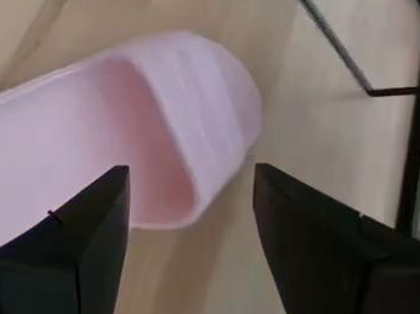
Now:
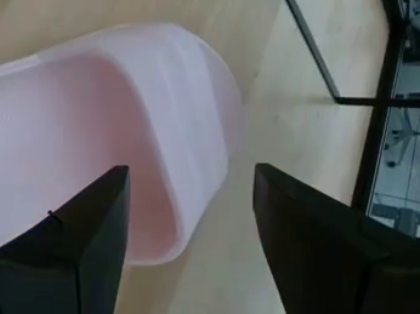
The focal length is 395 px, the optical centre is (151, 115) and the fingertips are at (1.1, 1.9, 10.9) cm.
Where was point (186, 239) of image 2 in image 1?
[201, 210]
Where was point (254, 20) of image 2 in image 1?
[271, 23]
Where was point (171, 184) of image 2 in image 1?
[190, 168]
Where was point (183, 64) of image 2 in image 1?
[195, 65]
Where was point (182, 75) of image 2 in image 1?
[196, 72]
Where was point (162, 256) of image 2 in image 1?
[180, 222]
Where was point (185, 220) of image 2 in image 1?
[202, 196]
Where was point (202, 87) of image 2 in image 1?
[215, 82]
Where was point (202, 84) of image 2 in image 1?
[215, 79]
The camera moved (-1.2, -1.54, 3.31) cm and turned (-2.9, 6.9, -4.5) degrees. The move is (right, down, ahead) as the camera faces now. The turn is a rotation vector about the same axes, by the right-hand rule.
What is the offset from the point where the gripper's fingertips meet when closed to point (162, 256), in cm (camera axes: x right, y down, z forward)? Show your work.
Same point in image 1: (180, 222)
Lens distortion: small
Corrected for the turn = (180, 222) rotated by (2.9, -6.9, 4.5) degrees = (125, 201)
Shift in y = 201 - 256 = -55 px
Pixels from centre = 201 - 115 = 86 px
Depth = (focal length × move down - pixels from centre × move ahead) / shift = (395 × (-1.54) - 86 × 3.31) / (-55) = (-608.3 - 284.66) / (-55) = -892.96 / (-55) = 16.2 cm
Right of the camera = (x - centre x) × depth / focal length = (162 - 151) × 16.2 / 395 = 0.5 cm
Down from the camera = (y - centre y) × depth / focal length = (256 - 115) × 16.2 / 395 = 5.8 cm
From the fingertips = (right, down, depth) - fingertips = (0.5, 5.8, 16.2) - (1.1, 1.9, 10.9) = (-0.6, 3.9, 5.3) cm
Is that point where the fingertips would close? no
